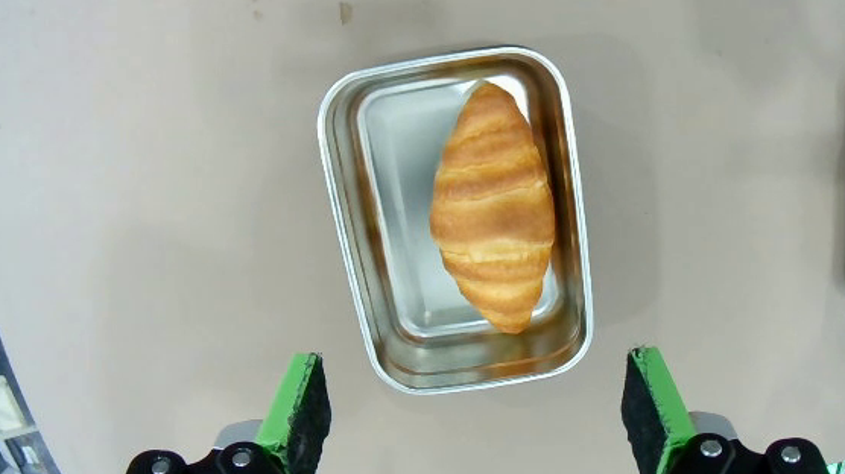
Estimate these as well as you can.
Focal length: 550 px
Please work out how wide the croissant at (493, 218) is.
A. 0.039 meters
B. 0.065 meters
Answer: B
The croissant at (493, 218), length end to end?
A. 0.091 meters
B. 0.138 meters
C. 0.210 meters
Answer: B
